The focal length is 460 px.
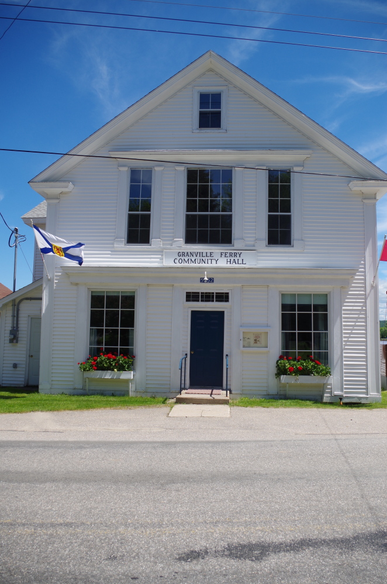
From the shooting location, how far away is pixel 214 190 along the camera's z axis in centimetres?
1338

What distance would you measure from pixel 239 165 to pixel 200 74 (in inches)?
122

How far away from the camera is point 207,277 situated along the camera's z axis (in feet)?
41.7

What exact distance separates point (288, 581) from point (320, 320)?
32.4ft

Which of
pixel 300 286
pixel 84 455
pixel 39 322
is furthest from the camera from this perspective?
pixel 39 322

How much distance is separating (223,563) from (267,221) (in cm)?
1047

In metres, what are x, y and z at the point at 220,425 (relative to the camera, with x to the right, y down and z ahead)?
(0.54, 2.65, 9.11)

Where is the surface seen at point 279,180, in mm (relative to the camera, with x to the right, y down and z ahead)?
(2484, -3217, 13258)

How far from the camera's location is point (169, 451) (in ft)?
23.0

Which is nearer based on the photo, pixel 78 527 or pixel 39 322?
pixel 78 527

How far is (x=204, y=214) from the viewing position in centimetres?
1329

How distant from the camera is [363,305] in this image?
41.7ft

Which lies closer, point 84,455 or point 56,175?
point 84,455

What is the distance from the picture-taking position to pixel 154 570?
141 inches

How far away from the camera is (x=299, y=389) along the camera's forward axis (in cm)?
1256

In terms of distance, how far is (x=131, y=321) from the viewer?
13.0 m

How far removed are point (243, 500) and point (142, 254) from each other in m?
9.04

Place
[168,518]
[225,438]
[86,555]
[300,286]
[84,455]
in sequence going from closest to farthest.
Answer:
[86,555]
[168,518]
[84,455]
[225,438]
[300,286]

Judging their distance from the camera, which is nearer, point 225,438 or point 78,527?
point 78,527

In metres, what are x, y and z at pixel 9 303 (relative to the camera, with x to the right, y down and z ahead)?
(-5.93, 0.38, 14.79)

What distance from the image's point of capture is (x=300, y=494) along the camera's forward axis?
17.0 feet

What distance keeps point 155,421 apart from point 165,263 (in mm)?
4919

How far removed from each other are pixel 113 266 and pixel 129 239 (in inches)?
38.8
